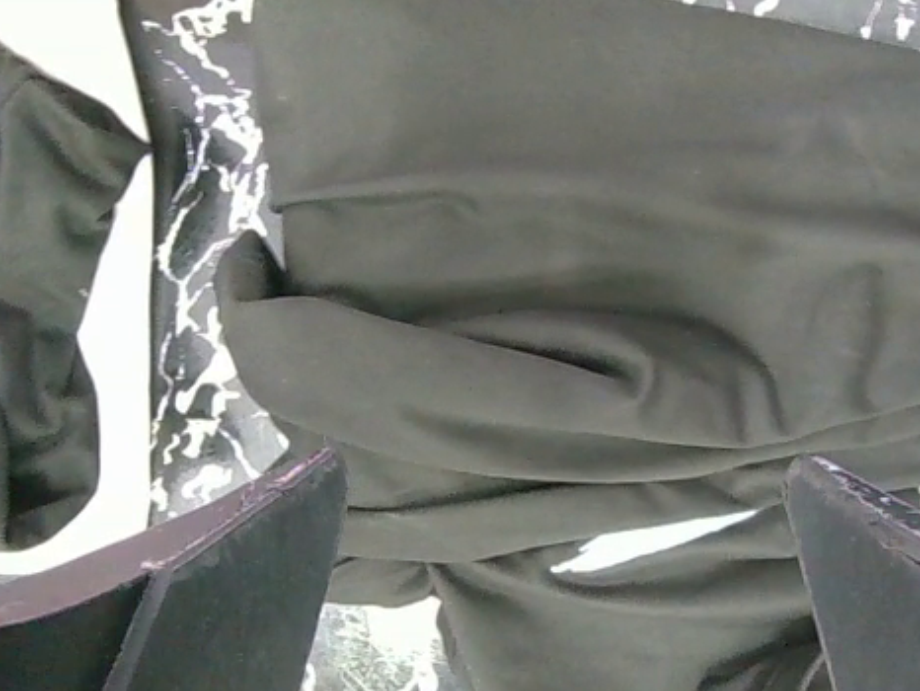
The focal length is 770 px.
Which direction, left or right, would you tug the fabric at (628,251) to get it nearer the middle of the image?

Left

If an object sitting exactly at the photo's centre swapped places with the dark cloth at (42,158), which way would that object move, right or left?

Left

